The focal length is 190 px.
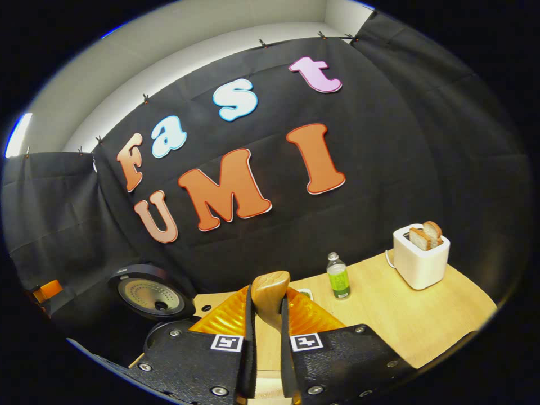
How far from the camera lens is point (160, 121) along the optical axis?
0.752 metres

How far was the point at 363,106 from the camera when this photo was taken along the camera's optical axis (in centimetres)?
60.5

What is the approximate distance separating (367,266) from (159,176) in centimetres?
108.8

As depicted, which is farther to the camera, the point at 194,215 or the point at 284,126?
the point at 194,215

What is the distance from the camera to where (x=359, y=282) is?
556 mm

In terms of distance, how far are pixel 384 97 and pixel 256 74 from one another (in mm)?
614

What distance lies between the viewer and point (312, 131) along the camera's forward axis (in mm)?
666

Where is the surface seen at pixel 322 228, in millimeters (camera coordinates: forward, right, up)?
(729, 221, -121)

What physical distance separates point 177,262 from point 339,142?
1.085m

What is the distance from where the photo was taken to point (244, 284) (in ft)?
2.745

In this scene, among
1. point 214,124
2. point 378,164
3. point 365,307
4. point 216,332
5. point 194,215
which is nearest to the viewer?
point 216,332

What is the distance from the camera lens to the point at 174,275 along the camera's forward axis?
959 mm

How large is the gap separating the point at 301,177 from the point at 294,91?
17.23 inches

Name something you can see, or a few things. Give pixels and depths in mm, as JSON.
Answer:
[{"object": "wooden spoon", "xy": [269, 298], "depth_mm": 100}]

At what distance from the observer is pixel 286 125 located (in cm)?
67.7

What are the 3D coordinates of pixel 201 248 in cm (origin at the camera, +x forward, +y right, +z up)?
(83.5, -34.6, -26.4)

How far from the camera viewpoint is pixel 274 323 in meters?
0.101

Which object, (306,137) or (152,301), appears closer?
(152,301)
